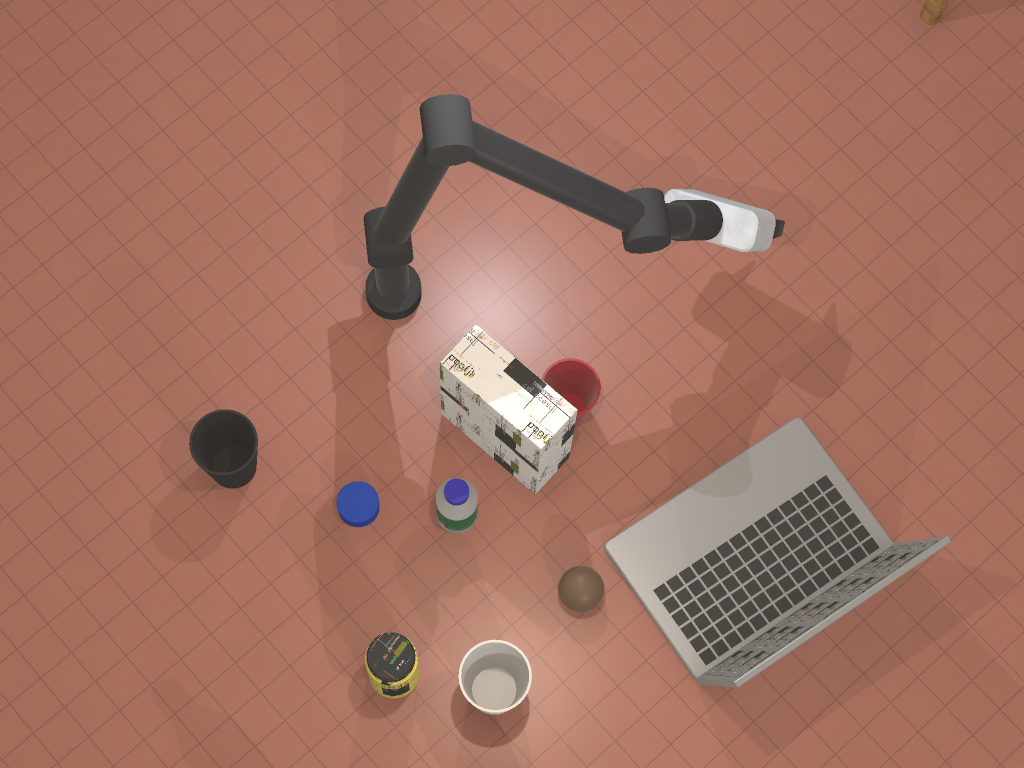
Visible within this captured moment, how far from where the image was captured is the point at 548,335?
8.442 feet

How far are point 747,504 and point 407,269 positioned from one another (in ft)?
1.68

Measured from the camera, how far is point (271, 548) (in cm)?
248.1

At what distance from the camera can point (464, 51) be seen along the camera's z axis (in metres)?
2.69

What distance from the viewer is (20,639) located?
8.005 feet

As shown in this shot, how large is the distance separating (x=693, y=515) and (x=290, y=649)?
0.52 metres

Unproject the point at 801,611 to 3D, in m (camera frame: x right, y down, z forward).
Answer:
(0.347, 0.273, 2.423)

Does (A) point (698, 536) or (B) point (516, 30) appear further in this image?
(B) point (516, 30)

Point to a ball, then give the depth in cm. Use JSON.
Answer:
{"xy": [581, 589], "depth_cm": 241.6}

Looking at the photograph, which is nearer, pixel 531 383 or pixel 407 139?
pixel 531 383

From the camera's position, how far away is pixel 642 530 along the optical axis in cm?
248.5

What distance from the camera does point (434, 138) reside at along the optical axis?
2.11 m

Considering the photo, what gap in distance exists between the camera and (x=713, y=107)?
8.779 feet

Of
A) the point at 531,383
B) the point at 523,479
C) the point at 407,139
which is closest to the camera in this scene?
the point at 531,383

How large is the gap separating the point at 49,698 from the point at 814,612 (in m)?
0.92

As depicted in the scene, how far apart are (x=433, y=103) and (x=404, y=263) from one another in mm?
327

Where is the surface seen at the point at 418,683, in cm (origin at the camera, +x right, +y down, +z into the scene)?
(-11.3, 36.1, 243.4)

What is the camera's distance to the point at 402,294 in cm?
253.8
